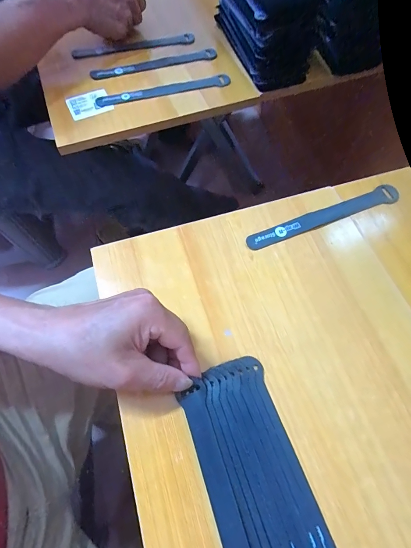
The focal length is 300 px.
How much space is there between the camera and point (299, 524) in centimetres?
22.9

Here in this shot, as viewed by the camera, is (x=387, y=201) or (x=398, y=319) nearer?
(x=398, y=319)

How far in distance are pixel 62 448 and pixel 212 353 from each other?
9.23 inches

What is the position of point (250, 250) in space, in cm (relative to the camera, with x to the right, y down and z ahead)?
(5.0, -2.6, 33.8)

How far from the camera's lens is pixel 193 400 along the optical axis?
0.864 feet

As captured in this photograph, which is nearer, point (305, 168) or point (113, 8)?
point (113, 8)

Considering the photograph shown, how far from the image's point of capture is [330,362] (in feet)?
0.982

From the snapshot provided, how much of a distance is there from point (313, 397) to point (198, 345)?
11.9cm

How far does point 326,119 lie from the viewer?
52.6cm

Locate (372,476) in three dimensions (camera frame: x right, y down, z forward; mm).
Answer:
(142, 172, 256)

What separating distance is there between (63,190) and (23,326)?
55.9cm

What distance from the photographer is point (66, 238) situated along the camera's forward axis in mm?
814

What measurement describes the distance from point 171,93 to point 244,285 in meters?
0.332

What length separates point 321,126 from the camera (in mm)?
535

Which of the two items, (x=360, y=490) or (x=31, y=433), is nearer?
(x=360, y=490)

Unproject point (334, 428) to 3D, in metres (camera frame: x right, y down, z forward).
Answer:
(0.116, 0.139, 0.272)

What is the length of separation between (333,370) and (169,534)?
197 mm

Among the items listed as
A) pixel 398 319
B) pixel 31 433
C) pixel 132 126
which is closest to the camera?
pixel 398 319

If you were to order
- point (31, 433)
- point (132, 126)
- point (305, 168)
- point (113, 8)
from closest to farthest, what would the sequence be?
point (31, 433), point (132, 126), point (113, 8), point (305, 168)

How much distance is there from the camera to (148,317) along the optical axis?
0.744 feet

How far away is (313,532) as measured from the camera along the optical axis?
22.7cm

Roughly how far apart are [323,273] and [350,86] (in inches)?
14.07

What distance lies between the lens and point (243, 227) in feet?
1.136
